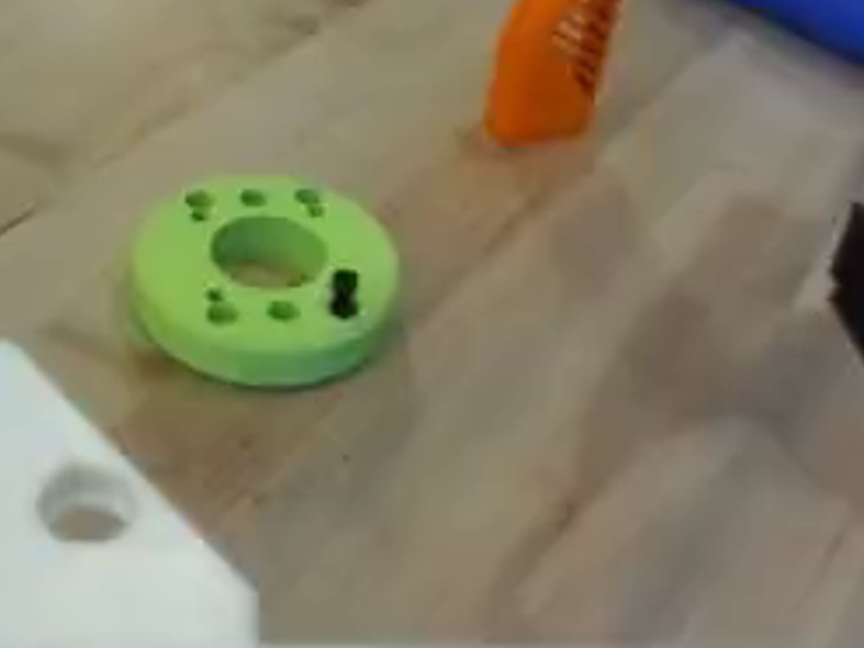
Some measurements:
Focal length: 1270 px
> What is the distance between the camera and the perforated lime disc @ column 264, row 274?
The perforated lime disc @ column 264, row 274 sits about 17.1 inches away.
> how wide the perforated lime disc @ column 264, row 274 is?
I'd estimate 3.4 inches.
